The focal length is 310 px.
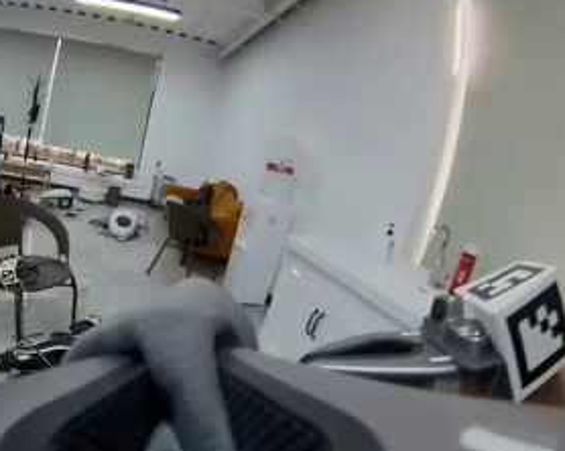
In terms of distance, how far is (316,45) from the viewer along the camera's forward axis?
2.37 meters

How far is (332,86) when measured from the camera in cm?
216.5

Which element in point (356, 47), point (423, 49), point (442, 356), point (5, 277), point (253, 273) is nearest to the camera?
point (442, 356)

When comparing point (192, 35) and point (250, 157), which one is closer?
point (250, 157)

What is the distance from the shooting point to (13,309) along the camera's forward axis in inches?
46.94

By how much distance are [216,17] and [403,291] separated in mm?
3728

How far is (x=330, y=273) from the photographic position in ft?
3.95

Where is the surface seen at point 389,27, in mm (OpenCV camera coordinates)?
(717, -1162, 1717)

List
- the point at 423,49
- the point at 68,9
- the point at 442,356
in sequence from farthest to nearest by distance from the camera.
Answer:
the point at 68,9 → the point at 423,49 → the point at 442,356

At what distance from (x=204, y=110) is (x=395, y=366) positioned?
14.253 feet

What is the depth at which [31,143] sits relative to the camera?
304.9cm

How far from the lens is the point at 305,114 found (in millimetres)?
2419

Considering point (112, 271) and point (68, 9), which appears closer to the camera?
point (112, 271)

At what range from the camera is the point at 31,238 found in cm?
203.1

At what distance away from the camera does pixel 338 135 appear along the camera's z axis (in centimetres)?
207.8

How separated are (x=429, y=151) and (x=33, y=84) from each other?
4.37 metres

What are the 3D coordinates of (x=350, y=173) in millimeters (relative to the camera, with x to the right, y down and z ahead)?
(425, -313, 1948)

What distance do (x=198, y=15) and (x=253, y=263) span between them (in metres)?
3.15

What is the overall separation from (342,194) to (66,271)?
1637 mm

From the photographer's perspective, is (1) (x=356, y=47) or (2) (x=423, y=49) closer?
(2) (x=423, y=49)

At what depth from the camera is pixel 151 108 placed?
12.154 feet

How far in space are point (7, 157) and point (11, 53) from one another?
147.6 cm

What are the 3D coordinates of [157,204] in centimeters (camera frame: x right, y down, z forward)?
(-177.9, -30.2, 414.1)
